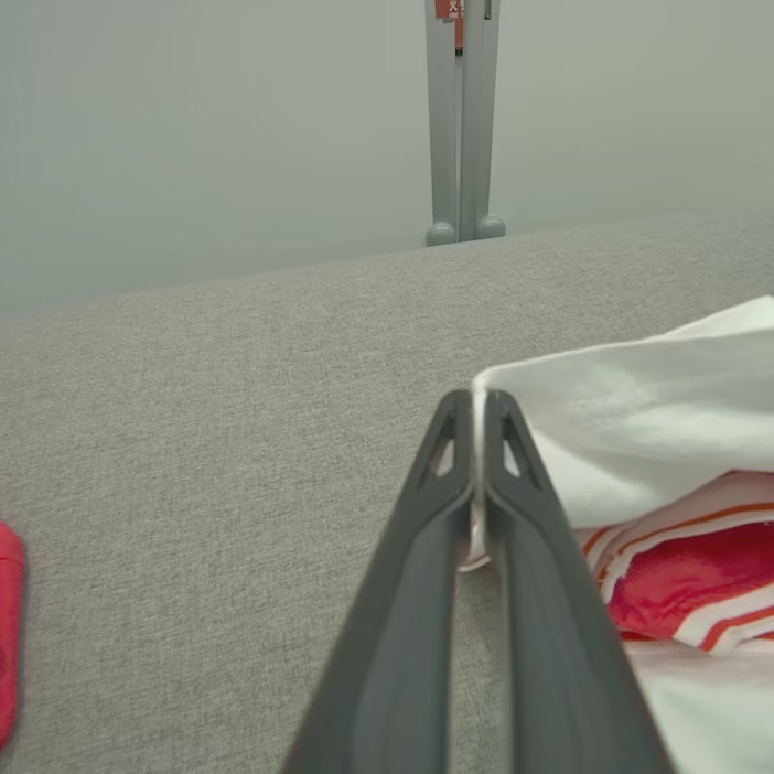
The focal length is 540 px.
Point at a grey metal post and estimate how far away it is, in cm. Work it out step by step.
Position in the image: (472, 121)
Edges: (429, 123), (493, 123)
Size in the image = 493 - 429 = 64 px
Real size: about 7.7 cm
Depth = focal length * real size / size in the image = 540 * 7.7 / 64 = 65.0 cm
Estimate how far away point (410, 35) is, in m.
0.555
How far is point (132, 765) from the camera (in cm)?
16.3
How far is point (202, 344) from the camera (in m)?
0.312
